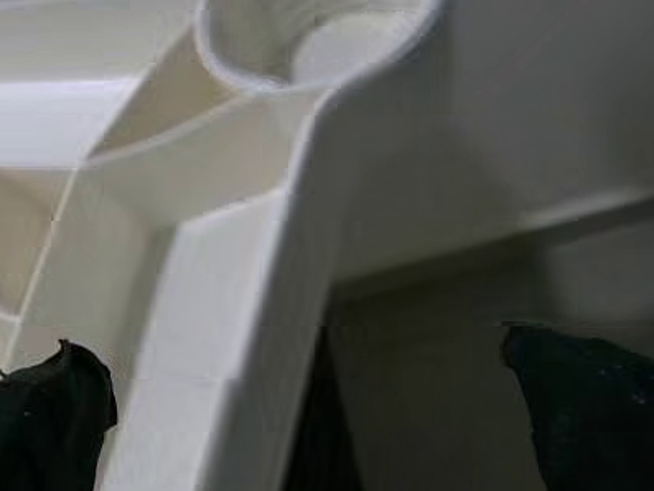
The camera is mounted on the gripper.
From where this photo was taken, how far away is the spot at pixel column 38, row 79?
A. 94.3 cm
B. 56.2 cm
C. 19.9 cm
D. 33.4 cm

C.

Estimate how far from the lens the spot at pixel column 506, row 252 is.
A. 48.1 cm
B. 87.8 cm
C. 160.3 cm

B.

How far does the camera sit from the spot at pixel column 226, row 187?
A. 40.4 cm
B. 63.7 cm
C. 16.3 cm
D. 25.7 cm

C.

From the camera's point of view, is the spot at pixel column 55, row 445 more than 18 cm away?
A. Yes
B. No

B.

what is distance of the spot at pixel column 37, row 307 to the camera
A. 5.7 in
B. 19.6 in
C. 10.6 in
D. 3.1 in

A.

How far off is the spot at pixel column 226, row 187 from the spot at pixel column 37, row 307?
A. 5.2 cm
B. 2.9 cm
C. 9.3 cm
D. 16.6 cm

A.

